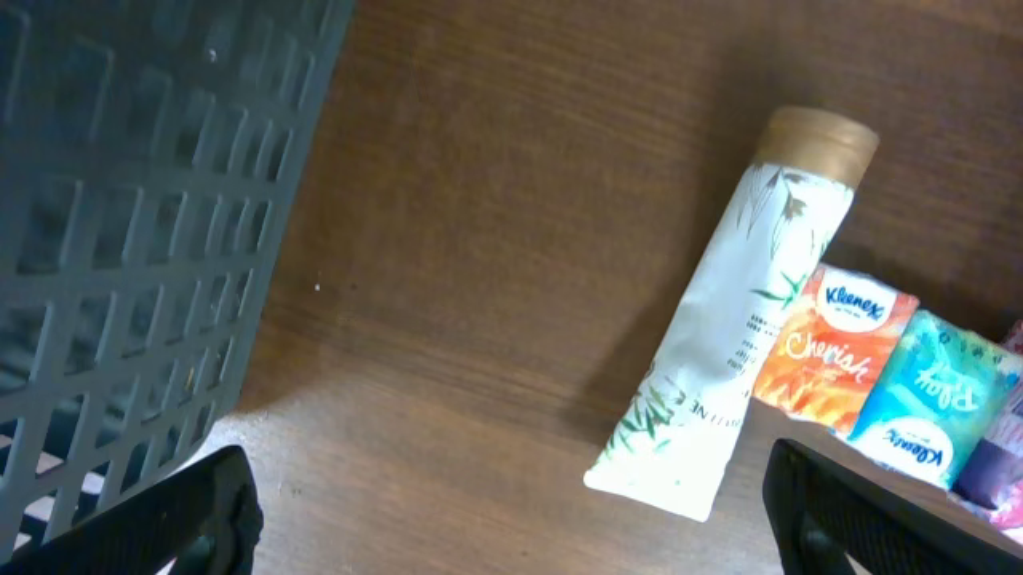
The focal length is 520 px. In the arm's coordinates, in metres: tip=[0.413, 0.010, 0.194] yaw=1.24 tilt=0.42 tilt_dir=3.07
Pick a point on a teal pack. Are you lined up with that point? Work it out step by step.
Teal pack: pixel (950, 376)
Where the gripper would land: (549, 330)
Error right in the image ≈ 0.191 m
Error up in the image ≈ -0.012 m
Image right, in the arm's axes = (cos(yaw), sin(yaw)) = (cos(1.24), sin(1.24)) = (0.325, 0.946)
Image up, in the arm's axes = (-sin(yaw), cos(yaw)) = (-0.946, 0.325)
Move = error right × image right + error up × image up = 0.191 × (0.325, 0.946) + (-0.012) × (-0.946, 0.325) = (0.073, 0.177) m
Goal = tip + move = (0.413, 0.010) + (0.073, 0.177) = (0.486, 0.187) m
Distance to move = √(0.073² + 0.177²) = 0.191 m
Lined up (within 0.02 m)? 0.191 ≥ 0.02, so no
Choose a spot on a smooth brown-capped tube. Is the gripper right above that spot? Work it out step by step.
Smooth brown-capped tube: pixel (816, 141)
Where the gripper would land: (549, 330)
Error right in the image ≈ 0.119 m
Error up in the image ≈ 0.095 m
Image right, in the arm's axes = (cos(yaw), sin(yaw)) = (cos(1.24), sin(1.24)) = (0.325, 0.946)
Image up, in the arm's axes = (-sin(yaw), cos(yaw)) = (-0.946, 0.325)
Move = error right × image right + error up × image up = 0.119 × (0.325, 0.946) + 0.095 × (-0.946, 0.325) = (-0.051, 0.143) m
Goal = tip + move = (0.413, 0.010) + (-0.051, 0.143) = (0.362, 0.153) m
Distance to move = √((-0.051)² + 0.143²) = 0.152 m
Lined up (within 0.02 m)? 0.152 ≥ 0.02, so no
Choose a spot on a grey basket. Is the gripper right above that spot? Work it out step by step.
Grey basket: pixel (165, 90)
Where the gripper would land: (549, 330)
Error right in the image ≈ -0.118 m
Error up in the image ≈ 0.092 m
Image right, in the arm's axes = (cos(yaw), sin(yaw)) = (cos(1.24), sin(1.24)) = (0.325, 0.946)
Image up, in the arm's axes = (-sin(yaw), cos(yaw)) = (-0.946, 0.325)
Move = error right × image right + error up × image up = -0.118 × (0.325, 0.946) + 0.092 × (-0.946, 0.325) = (-0.125, -0.082) m
Goal = tip + move = (0.413, 0.010) + (-0.125, -0.082) = (0.288, -0.072) m
Distance to move = √((-0.125)² + (-0.082)²) = 0.149 m
Lined up (within 0.02 m)? 0.149 ≥ 0.02, so no
